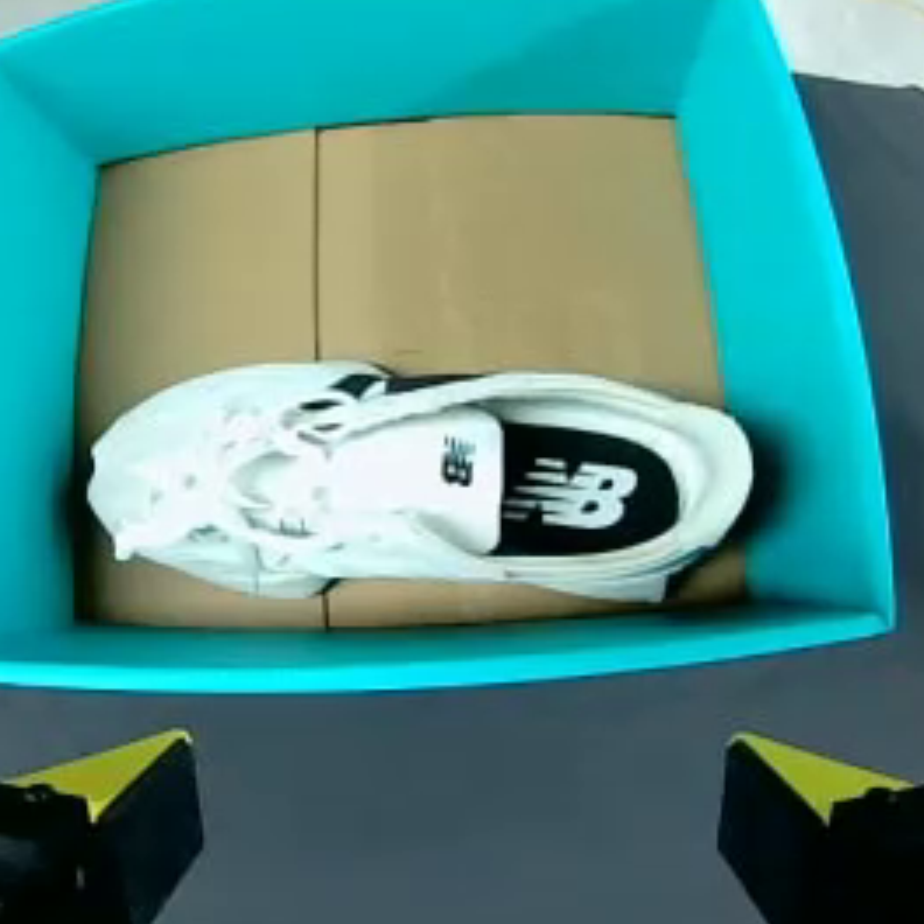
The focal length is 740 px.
- Which has the larger distance to the camera, the black insole @ (586, 491) or the shoebox @ (530, 152)? Reply in plain English.
- The farther one is the shoebox.
- What would you say the width of the shoe @ (257, 477) is? Reply in plain English.
- It's about 7.3 centimetres across.
- Estimate, in the real 3D scene, the distance from the shoebox @ (530, 152) to the black insole @ (586, 491). Reply in plain English.
- Estimated: 20.2 centimetres.
